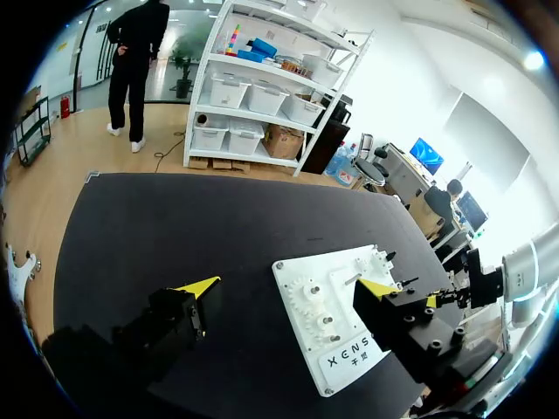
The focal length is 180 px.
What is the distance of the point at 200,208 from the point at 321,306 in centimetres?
27.6

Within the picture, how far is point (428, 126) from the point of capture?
2213 mm

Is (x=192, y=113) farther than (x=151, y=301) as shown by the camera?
Yes

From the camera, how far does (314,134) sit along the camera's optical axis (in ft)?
5.090

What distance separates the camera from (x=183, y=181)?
0.336m

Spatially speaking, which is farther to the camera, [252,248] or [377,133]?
[377,133]

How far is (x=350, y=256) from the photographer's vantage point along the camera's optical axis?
385mm

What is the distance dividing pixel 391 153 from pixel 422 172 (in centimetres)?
58.3

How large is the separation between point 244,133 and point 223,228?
123.4 centimetres

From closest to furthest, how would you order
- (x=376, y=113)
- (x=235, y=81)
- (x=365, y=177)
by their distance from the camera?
(x=235, y=81) < (x=365, y=177) < (x=376, y=113)

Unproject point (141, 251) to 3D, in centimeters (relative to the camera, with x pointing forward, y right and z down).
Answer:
(20.9, -22.1, 5.8)

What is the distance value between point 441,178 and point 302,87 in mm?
2598

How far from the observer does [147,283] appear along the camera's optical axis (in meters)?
0.187

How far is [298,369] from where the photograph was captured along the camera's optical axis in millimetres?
193

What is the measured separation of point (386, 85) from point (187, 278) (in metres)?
2.675

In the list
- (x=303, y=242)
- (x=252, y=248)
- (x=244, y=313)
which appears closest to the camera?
(x=244, y=313)

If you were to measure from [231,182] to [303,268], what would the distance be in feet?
0.792

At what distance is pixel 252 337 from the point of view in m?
0.207

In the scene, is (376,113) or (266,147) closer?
(266,147)

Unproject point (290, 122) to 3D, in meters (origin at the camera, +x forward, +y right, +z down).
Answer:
(1.387, 0.020, -0.747)

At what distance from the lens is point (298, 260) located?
0.324m

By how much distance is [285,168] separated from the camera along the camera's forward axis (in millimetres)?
1855

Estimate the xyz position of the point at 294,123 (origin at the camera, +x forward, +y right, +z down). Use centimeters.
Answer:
(140.7, 5.6, -74.9)
